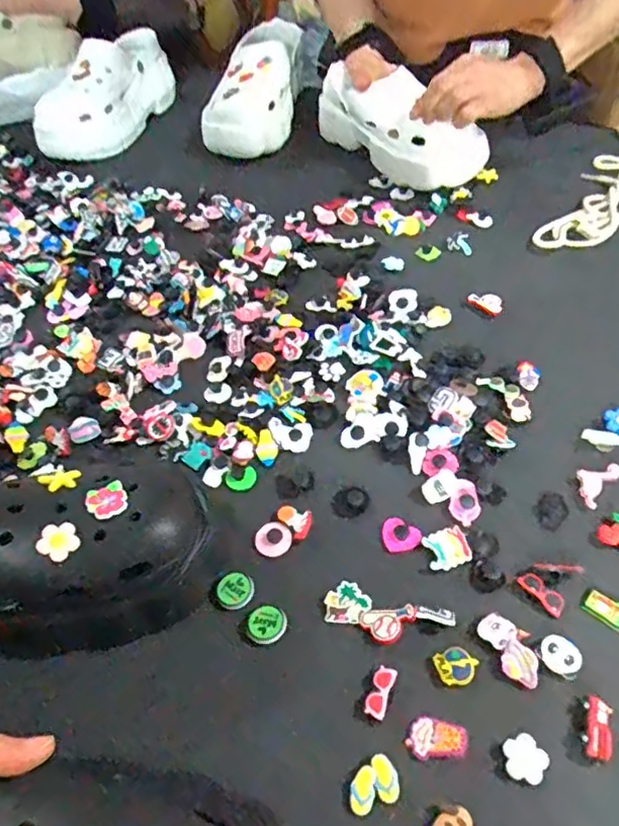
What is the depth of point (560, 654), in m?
0.376
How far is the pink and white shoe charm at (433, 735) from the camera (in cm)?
35.4
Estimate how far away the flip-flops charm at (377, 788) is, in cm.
34.1
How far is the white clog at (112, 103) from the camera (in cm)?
88.9
